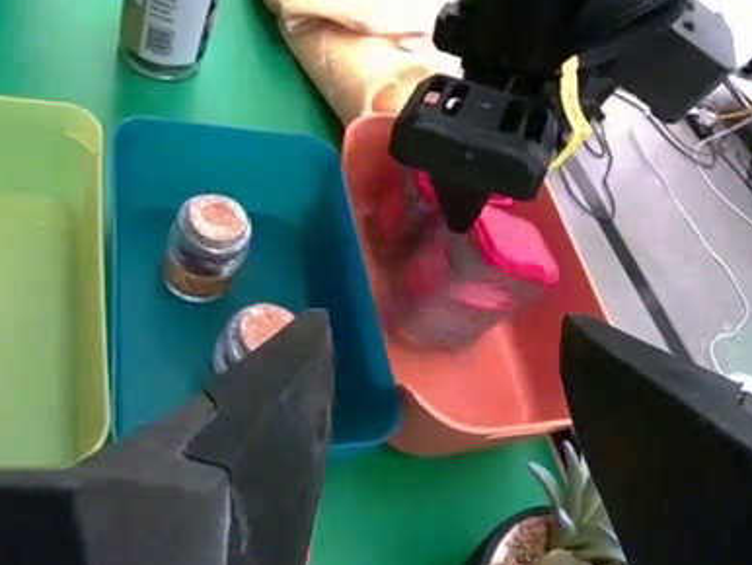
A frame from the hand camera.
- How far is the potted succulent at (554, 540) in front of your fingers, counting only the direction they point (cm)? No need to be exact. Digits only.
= 12
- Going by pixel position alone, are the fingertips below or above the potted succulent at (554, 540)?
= Above
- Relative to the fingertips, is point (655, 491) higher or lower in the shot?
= Lower
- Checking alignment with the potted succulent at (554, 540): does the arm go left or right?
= right
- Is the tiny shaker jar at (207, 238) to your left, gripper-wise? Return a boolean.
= True
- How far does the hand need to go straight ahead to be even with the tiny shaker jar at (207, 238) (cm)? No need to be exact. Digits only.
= 20
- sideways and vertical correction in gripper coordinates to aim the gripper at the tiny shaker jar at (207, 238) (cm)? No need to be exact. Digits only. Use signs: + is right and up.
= (-11, -6)
